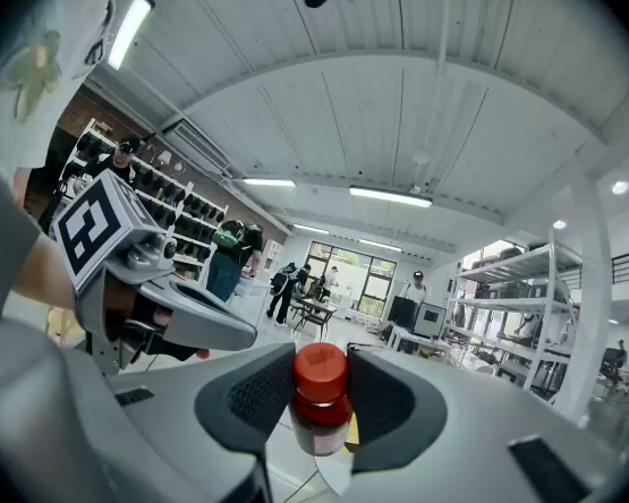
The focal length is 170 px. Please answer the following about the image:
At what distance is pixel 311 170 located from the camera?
300.4 cm

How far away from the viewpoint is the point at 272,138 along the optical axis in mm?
2403

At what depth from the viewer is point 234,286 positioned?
2.092m

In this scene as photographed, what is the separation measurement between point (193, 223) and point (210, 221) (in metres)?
0.415

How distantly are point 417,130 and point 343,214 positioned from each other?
309.4cm

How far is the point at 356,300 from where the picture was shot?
5118mm

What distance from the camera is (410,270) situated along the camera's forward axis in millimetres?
5059

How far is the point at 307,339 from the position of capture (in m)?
3.015

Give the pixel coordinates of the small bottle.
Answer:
(321, 402)

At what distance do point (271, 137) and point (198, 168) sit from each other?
7.365 ft

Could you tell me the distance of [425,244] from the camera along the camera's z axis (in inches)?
159.83

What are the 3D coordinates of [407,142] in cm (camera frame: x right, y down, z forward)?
(108.7, -130.5, 167.4)

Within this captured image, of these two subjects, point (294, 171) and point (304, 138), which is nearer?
point (304, 138)

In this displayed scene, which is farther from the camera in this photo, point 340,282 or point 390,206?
point 340,282

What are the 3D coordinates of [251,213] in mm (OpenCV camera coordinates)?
(-2046, -1230, 5286)

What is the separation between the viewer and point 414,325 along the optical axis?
6.939 feet

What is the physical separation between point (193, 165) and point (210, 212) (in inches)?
48.34
